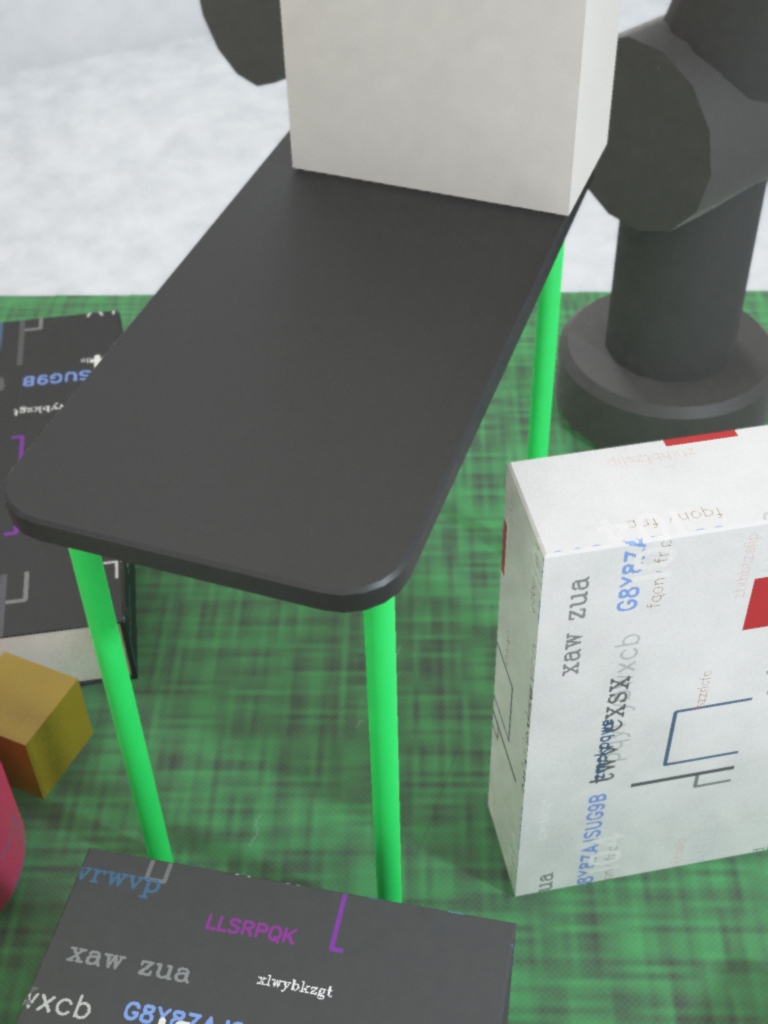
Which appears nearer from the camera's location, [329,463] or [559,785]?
[329,463]

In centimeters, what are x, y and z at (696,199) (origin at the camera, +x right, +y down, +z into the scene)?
(12.3, -12.3, 52.6)

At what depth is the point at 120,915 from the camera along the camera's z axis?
38.2 cm

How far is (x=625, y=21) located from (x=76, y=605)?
268.5cm

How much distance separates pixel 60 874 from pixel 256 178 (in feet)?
0.83

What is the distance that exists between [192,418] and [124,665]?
8.8 cm

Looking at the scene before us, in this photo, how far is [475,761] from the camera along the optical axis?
1.670 feet

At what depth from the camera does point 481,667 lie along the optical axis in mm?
543

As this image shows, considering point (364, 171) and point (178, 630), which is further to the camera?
point (178, 630)

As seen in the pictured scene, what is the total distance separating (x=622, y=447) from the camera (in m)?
0.38

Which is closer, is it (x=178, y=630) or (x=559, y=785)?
(x=559, y=785)

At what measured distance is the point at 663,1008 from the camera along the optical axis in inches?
17.18

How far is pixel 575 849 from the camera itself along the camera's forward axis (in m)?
0.45

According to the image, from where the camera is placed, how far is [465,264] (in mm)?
409

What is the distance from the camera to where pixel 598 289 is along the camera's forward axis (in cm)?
215.5

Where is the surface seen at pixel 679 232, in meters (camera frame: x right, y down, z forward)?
(0.125, -0.118, 0.566)

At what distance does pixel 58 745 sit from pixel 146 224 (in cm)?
194.3

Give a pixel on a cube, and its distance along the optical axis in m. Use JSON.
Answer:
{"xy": [39, 724], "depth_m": 0.484}
